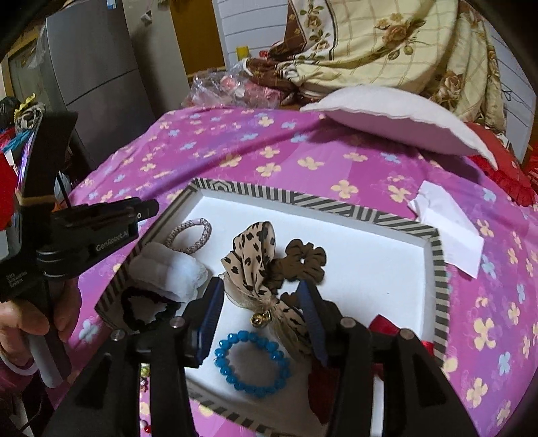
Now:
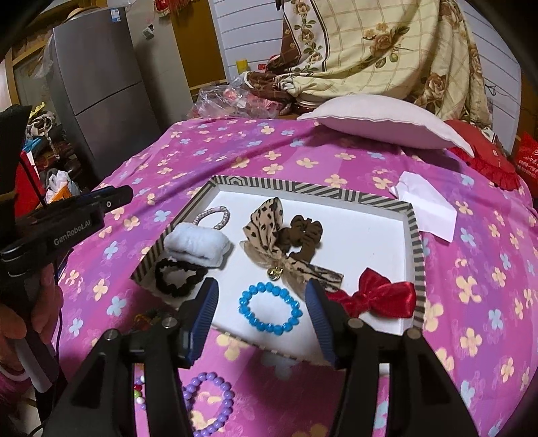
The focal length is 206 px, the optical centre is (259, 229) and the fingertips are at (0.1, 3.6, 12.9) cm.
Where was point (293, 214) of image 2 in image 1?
[289, 237]
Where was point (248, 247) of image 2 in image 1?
[229, 283]
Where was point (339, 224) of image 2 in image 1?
[347, 251]
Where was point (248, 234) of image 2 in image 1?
[228, 268]
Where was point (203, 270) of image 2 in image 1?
[175, 305]
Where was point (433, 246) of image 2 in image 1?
[456, 283]
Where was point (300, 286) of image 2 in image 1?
[291, 341]
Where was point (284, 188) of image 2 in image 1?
[280, 198]
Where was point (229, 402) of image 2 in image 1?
out of view
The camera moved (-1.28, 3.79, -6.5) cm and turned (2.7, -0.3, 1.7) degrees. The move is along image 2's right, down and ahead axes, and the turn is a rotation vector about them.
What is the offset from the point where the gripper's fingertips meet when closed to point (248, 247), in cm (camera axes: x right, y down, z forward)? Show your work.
Match in image 1: (229, 283)
Lens distortion: small
Corrected for the turn = (229, 283) rotated by (-2.7, 0.3, -1.7) degrees = (231, 294)
Shift in y = 294 − 247 = 47 px
Pixels from centre = 294 − 229 = 65 px
Depth = (focal length × move down − pixels from centre × move ahead) / shift = (206 × 3.79 − 65 × (-6.5)) / 47 = (780.74 − (-422.5)) / 47 = 1203.24 / 47 = 25.6 cm
Right of the camera = (x − centre x) × depth / focal length = (248 − 259) × 25.6 / 206 = -1.4 cm
Down from the camera = (y − centre y) × depth / focal length = (247 − 229) × 25.6 / 206 = 2.2 cm
From the fingertips = (right, down, depth) − fingertips = (-1.4, 2.2, 25.6) − (0.1, 3.6, 12.9) = (-1.5, -1.4, 12.7) cm
Between the fingers? no
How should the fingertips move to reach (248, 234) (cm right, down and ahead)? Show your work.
Match in image 1: (228, 268)
Lens distortion: small
Corrected for the turn = (228, 268) rotated by (-2.7, 0.3, -1.7) degrees = (230, 279)
Shift in y = 279 − 234 = 45 px
Pixels from centre = 279 − 229 = 50 px
Depth = (focal length × move down − pixels from centre × move ahead) / shift = (206 × 3.79 − 50 × (-6.5)) / 45 = (780.74 − (-325)) / 45 = 1105.74 / 45 = 24.6 cm
Right of the camera = (x − centre x) × depth / focal length = (248 − 259) × 24.6 / 206 = -1.3 cm
Down from the camera = (y − centre y) × depth / focal length = (234 − 229) × 24.6 / 206 = 0.6 cm
From the fingertips = (right, down, depth) − fingertips = (-1.3, 0.6, 24.6) − (0.1, 3.6, 12.9) = (-1.4, -3.0, 11.7) cm
Between the fingers? no
